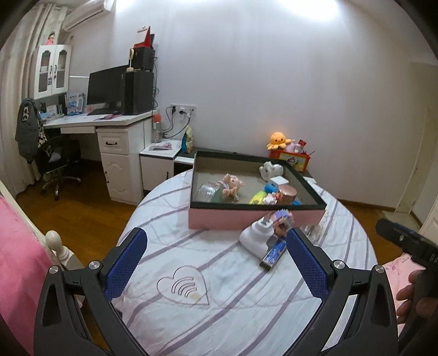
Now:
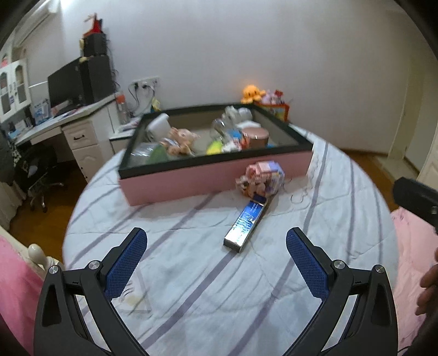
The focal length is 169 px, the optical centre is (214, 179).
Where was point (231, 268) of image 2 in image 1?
[264, 281]
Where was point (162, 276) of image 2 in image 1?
[219, 282]
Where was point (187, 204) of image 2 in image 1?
[235, 235]
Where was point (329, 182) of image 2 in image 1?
[333, 233]
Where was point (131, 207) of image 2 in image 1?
[190, 229]
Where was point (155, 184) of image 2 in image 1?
[216, 217]
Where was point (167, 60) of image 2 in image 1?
[207, 92]
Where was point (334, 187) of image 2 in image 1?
[336, 237]
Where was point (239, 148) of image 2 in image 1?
[275, 202]
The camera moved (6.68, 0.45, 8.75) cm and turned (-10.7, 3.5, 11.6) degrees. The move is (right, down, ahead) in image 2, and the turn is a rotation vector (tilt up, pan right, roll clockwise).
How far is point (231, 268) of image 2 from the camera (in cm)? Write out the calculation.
In image 1: (264, 281)
Lens distortion: too large to triangulate
Depth ≈ 14.6 cm
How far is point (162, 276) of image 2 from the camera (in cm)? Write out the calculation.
In image 1: (219, 282)
Lens distortion: too large to triangulate
Depth ≈ 13.6 cm
